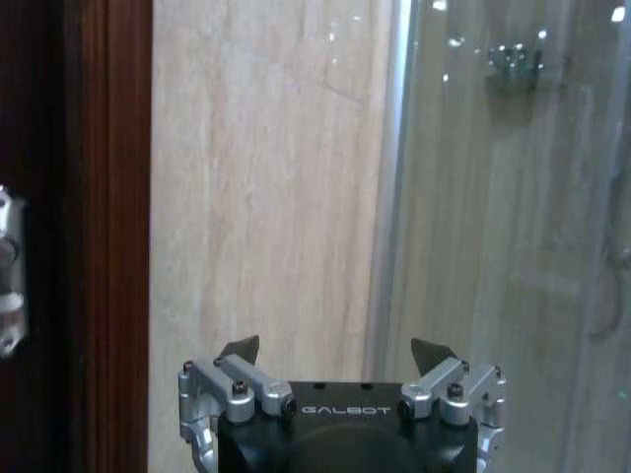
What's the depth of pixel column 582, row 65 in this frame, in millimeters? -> 524 mm from the camera.
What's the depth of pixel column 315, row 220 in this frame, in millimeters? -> 610 mm from the camera.
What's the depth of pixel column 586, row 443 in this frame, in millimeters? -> 532 mm from the camera.
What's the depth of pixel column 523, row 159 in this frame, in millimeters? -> 578 mm from the camera.
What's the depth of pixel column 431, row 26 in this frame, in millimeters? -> 691 mm from the camera.
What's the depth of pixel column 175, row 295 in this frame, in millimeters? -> 431 mm from the camera.
